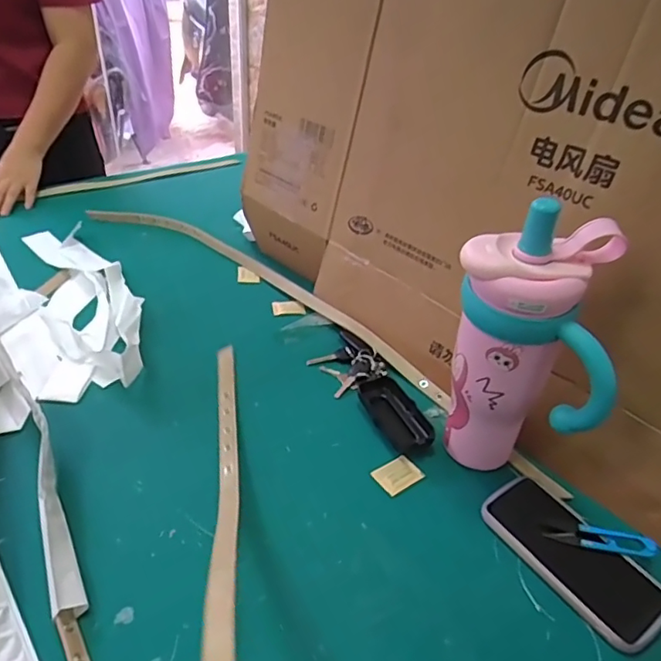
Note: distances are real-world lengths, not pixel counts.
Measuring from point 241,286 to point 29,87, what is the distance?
639mm

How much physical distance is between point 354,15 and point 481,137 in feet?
0.798

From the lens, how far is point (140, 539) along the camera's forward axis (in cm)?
52.7

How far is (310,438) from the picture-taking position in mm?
648

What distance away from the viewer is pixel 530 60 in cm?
58.1

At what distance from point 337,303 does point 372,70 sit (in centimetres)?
32.2

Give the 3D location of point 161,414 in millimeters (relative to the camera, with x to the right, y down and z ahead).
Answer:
(-204, 101, 663)

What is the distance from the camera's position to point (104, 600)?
477 mm

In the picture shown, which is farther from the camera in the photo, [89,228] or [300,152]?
[89,228]

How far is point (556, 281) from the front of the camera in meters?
0.451

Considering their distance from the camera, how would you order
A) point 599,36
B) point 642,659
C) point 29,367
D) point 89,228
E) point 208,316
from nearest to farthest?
point 642,659 < point 599,36 < point 29,367 < point 208,316 < point 89,228

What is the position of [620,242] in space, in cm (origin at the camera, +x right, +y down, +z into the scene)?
(24.5, -7.5, 46.6)

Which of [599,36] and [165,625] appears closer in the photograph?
[165,625]

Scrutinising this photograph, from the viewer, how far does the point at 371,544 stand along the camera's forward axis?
0.534 m

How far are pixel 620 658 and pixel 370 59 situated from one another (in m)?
0.695

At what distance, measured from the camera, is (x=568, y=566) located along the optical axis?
0.522m

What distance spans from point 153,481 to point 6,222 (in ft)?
2.303

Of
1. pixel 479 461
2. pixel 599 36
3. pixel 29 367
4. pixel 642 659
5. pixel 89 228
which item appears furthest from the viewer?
pixel 89 228

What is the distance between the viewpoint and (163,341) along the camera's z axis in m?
0.773

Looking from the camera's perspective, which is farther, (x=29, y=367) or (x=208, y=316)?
(x=208, y=316)

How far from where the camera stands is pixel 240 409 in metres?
0.672

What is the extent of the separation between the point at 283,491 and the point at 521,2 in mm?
570

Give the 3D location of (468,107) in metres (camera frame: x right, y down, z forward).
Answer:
(0.159, -0.257, 0.637)
